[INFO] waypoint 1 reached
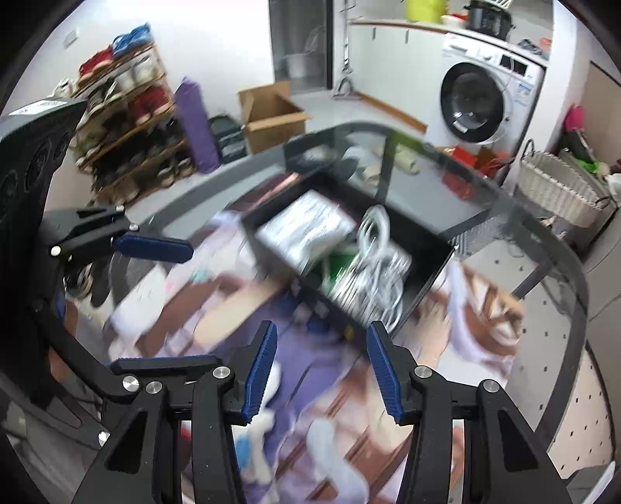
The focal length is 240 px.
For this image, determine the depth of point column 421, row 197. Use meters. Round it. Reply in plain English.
From where the picture was taken, point column 421, row 197 is about 0.53 m away.
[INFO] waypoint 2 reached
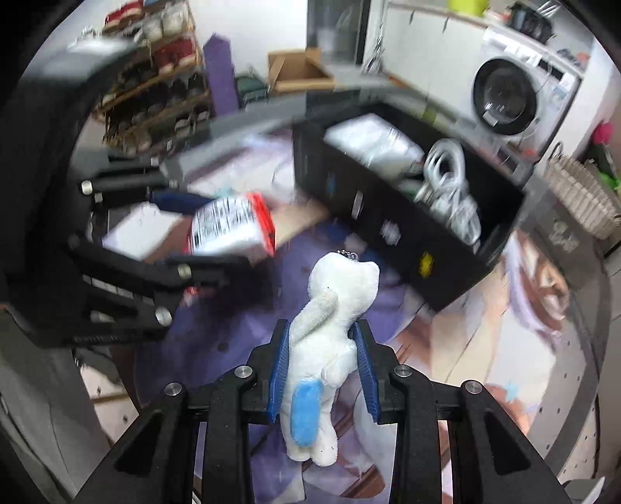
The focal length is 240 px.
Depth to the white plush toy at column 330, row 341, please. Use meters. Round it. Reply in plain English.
From the viewpoint of this photo, the white plush toy at column 330, row 341 is 0.10 m away.
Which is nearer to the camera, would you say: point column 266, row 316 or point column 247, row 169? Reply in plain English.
Between point column 266, row 316 and point column 247, row 169, the one more in the foreground is point column 266, row 316.
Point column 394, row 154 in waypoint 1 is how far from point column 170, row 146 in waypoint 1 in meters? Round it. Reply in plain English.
Point column 394, row 154 in waypoint 1 lies at a distance from point column 170, row 146 in waypoint 1 of about 1.16 m.
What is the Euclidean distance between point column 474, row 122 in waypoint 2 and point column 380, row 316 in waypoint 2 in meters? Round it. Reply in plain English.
The actual distance between point column 474, row 122 in waypoint 2 and point column 380, row 316 in waypoint 2 is close to 1.49 m.
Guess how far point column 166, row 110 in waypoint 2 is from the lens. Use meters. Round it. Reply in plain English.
Point column 166, row 110 in waypoint 2 appears at a camera distance of 0.82 m.
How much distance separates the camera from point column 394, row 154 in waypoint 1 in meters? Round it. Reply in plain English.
The range from the camera to point column 394, row 154 in waypoint 1 is 0.54 m.
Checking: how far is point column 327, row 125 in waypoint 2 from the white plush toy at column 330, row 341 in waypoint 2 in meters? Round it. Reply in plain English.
The white plush toy at column 330, row 341 in waypoint 2 lies at a distance from point column 327, row 125 in waypoint 2 of about 0.18 m.
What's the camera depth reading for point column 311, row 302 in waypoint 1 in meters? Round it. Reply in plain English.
The distance from the camera to point column 311, row 302 in waypoint 1 is 0.22 m.
